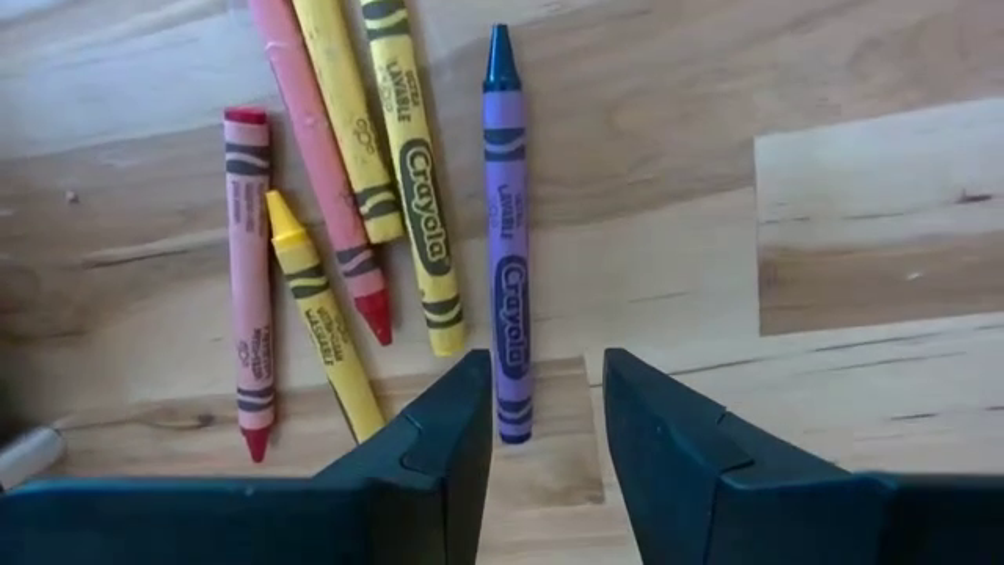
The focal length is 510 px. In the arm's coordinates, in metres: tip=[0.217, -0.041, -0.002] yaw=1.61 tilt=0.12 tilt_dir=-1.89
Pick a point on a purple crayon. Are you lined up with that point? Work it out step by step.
Purple crayon: at (505, 267)
Where the gripper would land: (553, 350)
Error right in the picture ≈ -0.010 m
Error up in the picture ≈ 0.021 m
Picture right, in the arm's axes = (cos(yaw), sin(yaw)) = (cos(1.61), sin(1.61)) = (-0.039, 0.999)
Picture up, in the arm's axes = (-sin(yaw), cos(yaw)) = (-0.999, -0.039)
Move = error right * picture right + error up * picture up = -0.010 * (-0.039, 0.999) + 0.021 * (-0.999, -0.039) = (-0.021, -0.011) m
Target = tip + move = (0.217, -0.041) + (-0.021, -0.011) = (0.196, -0.052) m
Length of the move = sqrt((-0.021)^2 + (-0.011)^2) = 0.024 m
Lined up (within 0.02 m)? 0.024 >= 0.02, so no
